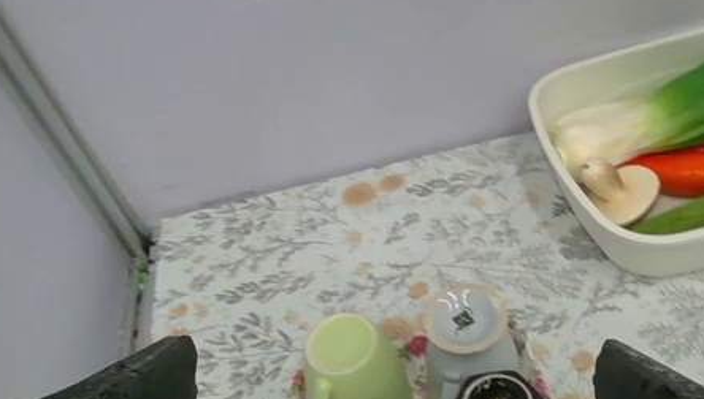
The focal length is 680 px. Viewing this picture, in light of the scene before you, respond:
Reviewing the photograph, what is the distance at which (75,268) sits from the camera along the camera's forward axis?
712mm

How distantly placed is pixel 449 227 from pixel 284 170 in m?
0.21

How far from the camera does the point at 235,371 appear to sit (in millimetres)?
645

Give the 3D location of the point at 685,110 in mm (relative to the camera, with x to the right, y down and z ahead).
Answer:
(329, -88, 658)

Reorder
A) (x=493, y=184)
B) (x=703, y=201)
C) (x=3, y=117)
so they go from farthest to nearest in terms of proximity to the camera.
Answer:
(x=493, y=184) > (x=3, y=117) > (x=703, y=201)

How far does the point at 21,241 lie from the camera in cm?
63.2

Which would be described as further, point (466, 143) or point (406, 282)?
point (466, 143)

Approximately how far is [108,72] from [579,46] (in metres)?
0.49

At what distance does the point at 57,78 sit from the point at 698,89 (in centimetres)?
62.7

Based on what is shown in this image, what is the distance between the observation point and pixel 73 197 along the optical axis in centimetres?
74.9

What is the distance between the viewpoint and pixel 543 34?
0.73 metres

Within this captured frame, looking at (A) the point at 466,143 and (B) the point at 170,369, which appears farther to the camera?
(A) the point at 466,143

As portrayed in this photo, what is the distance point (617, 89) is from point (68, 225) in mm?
602

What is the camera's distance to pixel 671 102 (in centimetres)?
66.4

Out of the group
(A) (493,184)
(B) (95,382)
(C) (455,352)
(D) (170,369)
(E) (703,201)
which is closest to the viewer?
(B) (95,382)

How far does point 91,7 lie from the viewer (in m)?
0.66

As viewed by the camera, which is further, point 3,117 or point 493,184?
point 493,184

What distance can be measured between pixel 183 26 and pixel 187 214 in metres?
0.24

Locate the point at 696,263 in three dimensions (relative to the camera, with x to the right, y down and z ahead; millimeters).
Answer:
(312, 58, 592)

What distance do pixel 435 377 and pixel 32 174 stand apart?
435 millimetres

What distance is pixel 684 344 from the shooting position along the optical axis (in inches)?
22.00

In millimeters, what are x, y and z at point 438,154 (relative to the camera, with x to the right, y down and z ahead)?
(103, -52, 808)

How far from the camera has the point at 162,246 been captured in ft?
2.61
